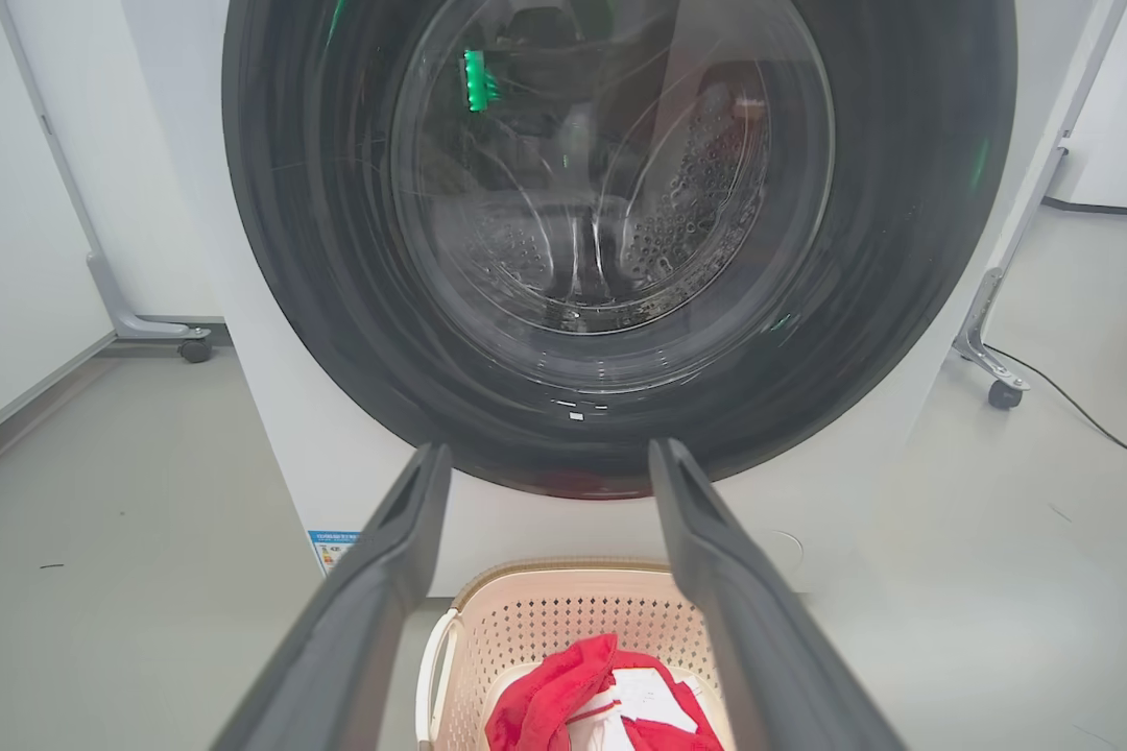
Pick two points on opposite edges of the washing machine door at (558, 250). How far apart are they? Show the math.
Actual span ≈ 46.7 cm
Endpoints: (253, 250), (975, 250)
Span in the image = 975 - 253 = 722 px
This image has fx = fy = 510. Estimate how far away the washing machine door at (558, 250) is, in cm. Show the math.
Depth = focal length * actual span / span in the image = 510 * 46.7 / 722 = 33.0 cm
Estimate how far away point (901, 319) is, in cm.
35.0
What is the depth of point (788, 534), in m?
0.530
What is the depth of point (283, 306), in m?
0.351
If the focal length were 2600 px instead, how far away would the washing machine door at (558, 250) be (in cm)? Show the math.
Depth = focal length * actual span / span in the image = 2600 * 46.7 / 722 = 168.2 cm
